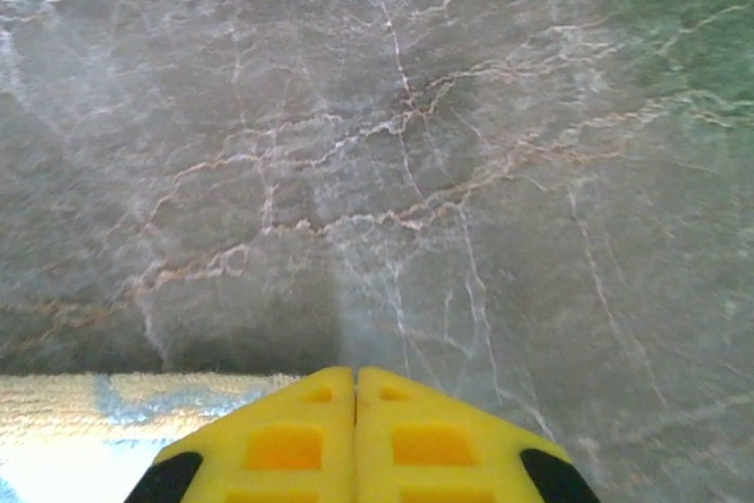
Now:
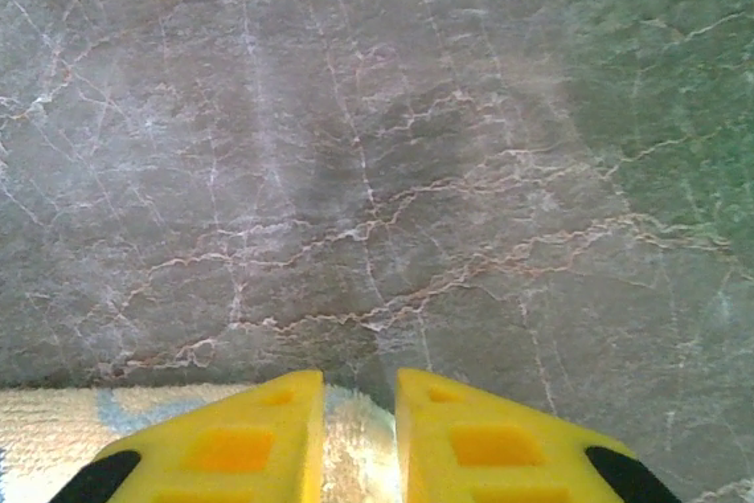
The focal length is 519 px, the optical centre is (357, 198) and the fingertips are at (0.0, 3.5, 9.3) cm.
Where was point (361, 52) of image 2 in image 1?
out of view
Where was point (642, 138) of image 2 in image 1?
[702, 5]
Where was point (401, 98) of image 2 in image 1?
out of view
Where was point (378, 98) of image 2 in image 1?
out of view
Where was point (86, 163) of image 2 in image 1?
[104, 65]
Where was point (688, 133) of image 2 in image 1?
out of view
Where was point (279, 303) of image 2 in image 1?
[313, 205]
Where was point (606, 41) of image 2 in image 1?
out of view
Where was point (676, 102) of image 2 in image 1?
out of view
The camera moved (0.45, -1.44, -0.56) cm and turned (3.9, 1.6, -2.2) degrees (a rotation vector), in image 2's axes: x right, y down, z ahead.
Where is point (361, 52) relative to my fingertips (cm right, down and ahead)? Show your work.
Match in image 1: out of view, so can't triangulate
Estimated depth ≈ 10.5 cm
Right of the camera = (x − centre x) × depth / focal length = (361 − 357) × 10.5 / 519 = 0.1 cm
Down from the camera = (y − centre y) × depth / focal length = (52 − 198) × 10.5 / 519 = -3.0 cm
Offset = (right, down, depth) − fingertips = (0.1, -3.0, 10.5) − (0.0, 3.5, 9.3) = (0.1, -6.5, 1.2) cm
Is that point where the fingertips would close? no
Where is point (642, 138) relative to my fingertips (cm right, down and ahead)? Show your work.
Match in image 1: (702, 5)
Lens distortion: small
Without the rotation = (702, 5) rotated by (-3.9, -1.6, 2.2) degrees = (681, 60)
Parallax in y = 60 − 138 = -78 px
Pixels from centre = 60 − 198 = -138 px
Depth = (focal length × move down − pixels from centre × move ahead) / parallax = (519 × (-1.44) − (-138) × (-0.56)) / (-78) = (-747.36 − 77.28) / (-78) = -824.64 / (-78) = 10.6 cm
Right of the camera = (x − centre x) × depth / focal length = (642 − 357) × 10.6 / 519 = 5.8 cm
Down from the camera = (y − centre y) × depth / focal length = (138 − 198) × 10.6 / 519 = -1.2 cm
Offset = (right, down, depth) − fingertips = (5.8, -1.2, 10.6) − (0.0, 3.5, 9.3) = (5.8, -4.7, 1.3) cm
Is that point where the fingertips would close? no
